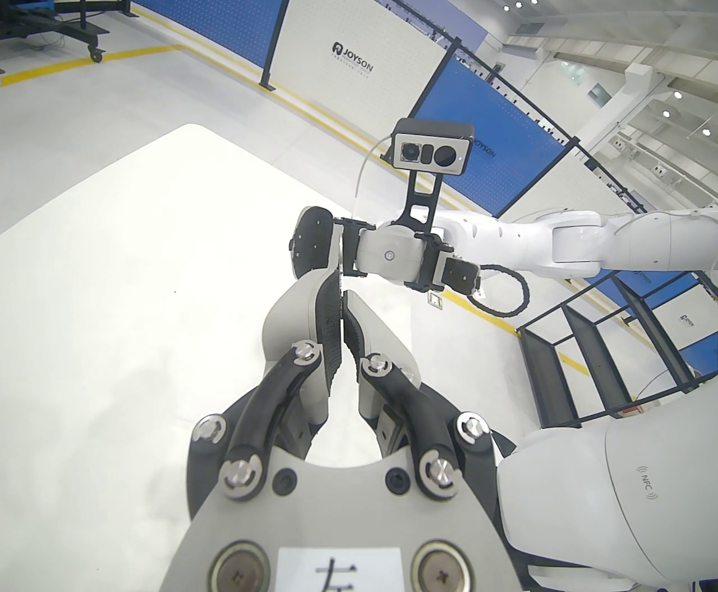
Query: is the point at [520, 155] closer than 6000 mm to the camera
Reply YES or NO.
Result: YES
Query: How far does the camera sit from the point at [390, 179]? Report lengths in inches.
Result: 111 in
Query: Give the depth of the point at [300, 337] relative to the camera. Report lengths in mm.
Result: 105 mm
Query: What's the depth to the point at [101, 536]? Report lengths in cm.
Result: 20 cm
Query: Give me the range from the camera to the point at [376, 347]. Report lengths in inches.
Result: 4 in
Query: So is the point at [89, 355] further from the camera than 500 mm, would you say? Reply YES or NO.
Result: NO
